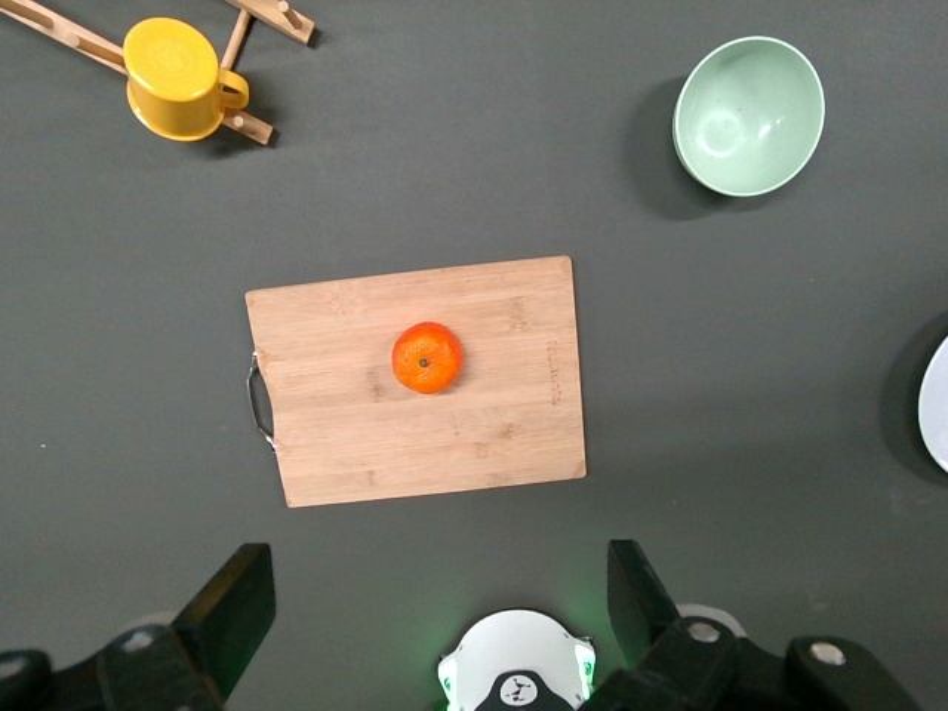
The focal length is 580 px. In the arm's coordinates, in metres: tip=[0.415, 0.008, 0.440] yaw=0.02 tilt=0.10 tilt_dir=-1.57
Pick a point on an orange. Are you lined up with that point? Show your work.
Orange: at (425, 351)
Spot straight below the gripper: (469, 341)
Gap right in the image ≈ -0.039 m
Gap up in the image ≈ 0.000 m
Image right, in the arm's axes = (cos(yaw), sin(yaw)) = (cos(0.02), sin(0.02)) = (1.000, 0.020)
Image up, in the arm's axes = (-sin(yaw), cos(yaw)) = (-0.020, 1.000)
Move = gap right × image right + gap up × image up = -0.039 × (1.000, 0.020) + 0.000 × (-0.020, 1.000) = (-0.039, -0.001) m
New position = tip + move = (0.415, 0.008) + (-0.039, -0.001) = (0.376, 0.007) m
Distance to move = √((-0.039)² + (-0.001)²) = 0.039 m
Lined up (within 0.02 m)? 0.039 ≥ 0.02, so no
